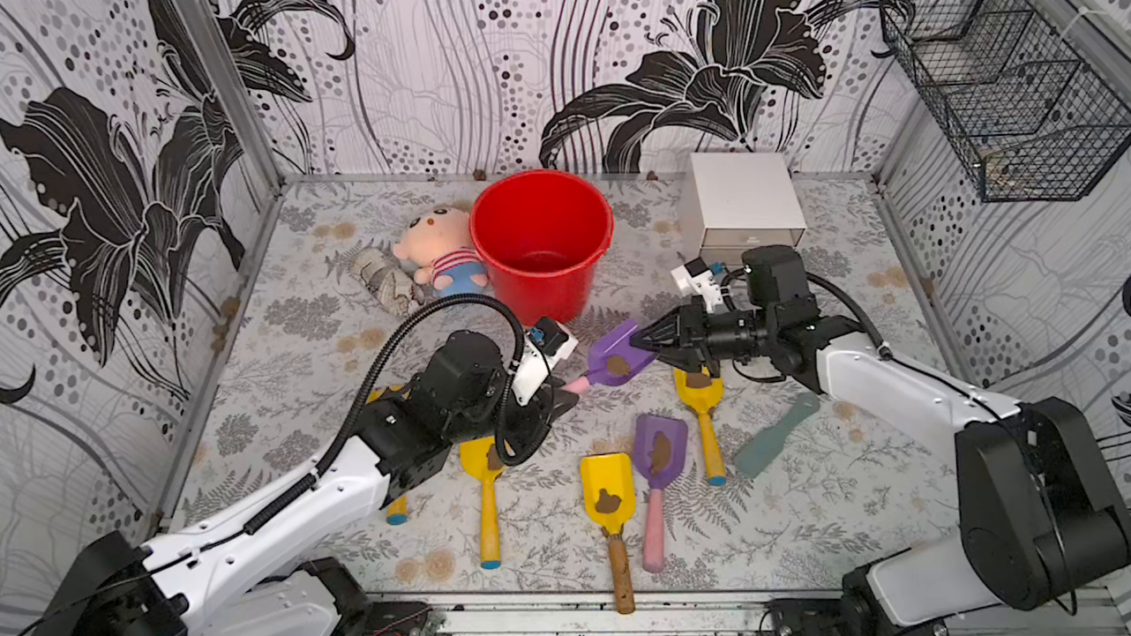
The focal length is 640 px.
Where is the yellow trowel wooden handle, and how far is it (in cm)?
(608, 482), 85.9 cm
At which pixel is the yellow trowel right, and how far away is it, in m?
(703, 400), 0.941 m
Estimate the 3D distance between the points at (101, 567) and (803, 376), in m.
0.615
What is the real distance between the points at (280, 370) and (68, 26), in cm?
52.5
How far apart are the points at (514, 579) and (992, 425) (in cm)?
56.4
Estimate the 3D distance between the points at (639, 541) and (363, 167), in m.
0.829
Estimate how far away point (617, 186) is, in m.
1.217
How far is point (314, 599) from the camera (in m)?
0.627
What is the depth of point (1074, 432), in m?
0.460
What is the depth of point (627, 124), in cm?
118.8
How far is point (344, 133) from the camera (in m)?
1.192
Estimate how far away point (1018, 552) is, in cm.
43.9
